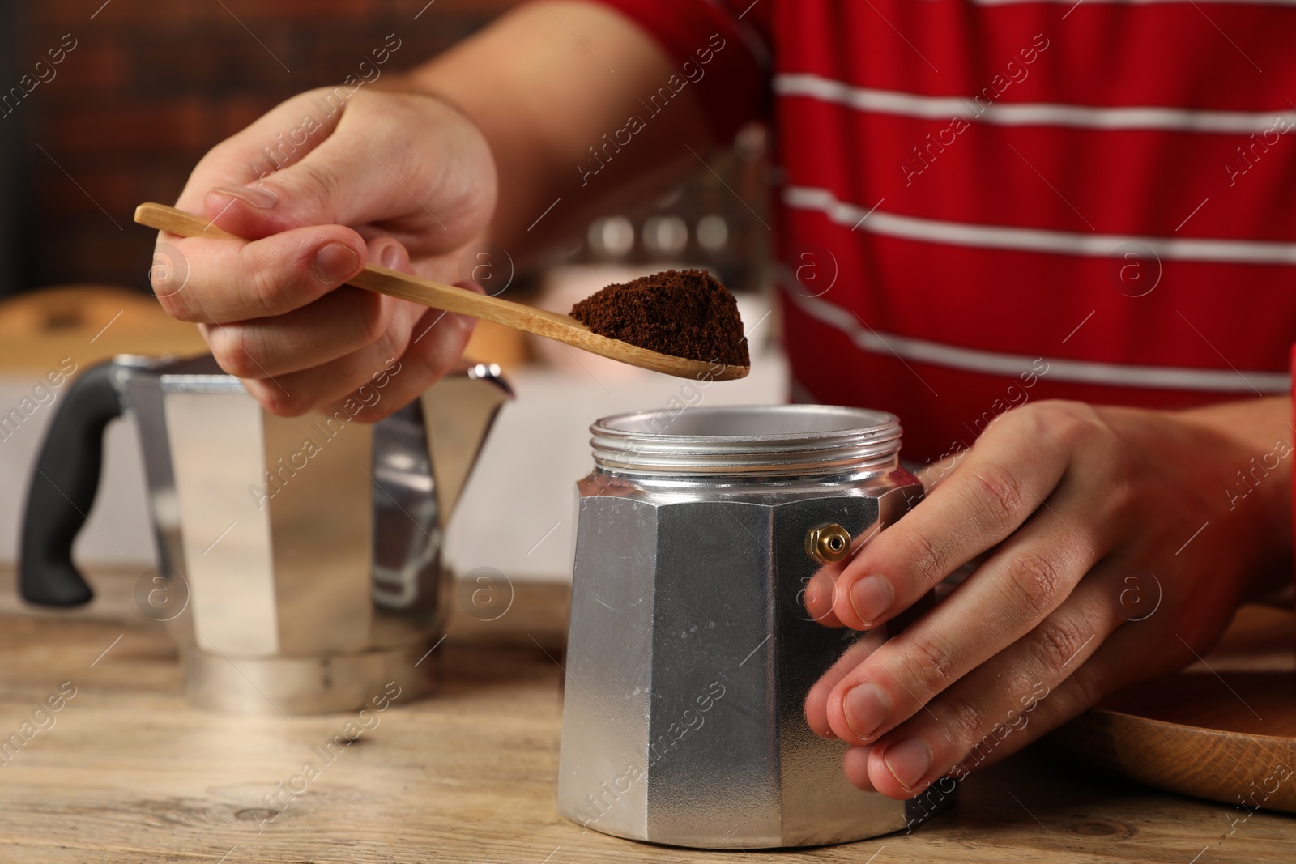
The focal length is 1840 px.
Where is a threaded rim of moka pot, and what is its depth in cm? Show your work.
Pixel: (745, 442)
Edges: (590, 442), (898, 440)
Span in the image = sqrt((898 - 590)^2 + (442 - 440)^2) = 308 px
True span ≈ 7.2 cm
Depth = focal length * true span / span in the image = 1840 * 7.2 / 308 = 43.0 cm
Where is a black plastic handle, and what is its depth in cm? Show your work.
Pixel: (65, 491)
Edges: (39, 602), (94, 367)
Span in the image = sqrt((94 - 39)^2 + (602 - 367)^2) = 241 px
True span ≈ 7.6 cm
Depth = focal length * true span / span in the image = 1840 * 7.6 / 241 = 58.0 cm
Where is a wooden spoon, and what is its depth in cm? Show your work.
Pixel: (472, 307)
Edges: (135, 209), (742, 375)
Span in the image = sqrt((742 - 135)^2 + (375 - 209)^2) = 629 px
True span ≈ 16.1 cm
Depth = focal length * true span / span in the image = 1840 * 16.1 / 629 = 47.1 cm
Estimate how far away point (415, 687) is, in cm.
54.3
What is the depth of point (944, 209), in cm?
65.7
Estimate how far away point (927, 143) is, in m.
0.661
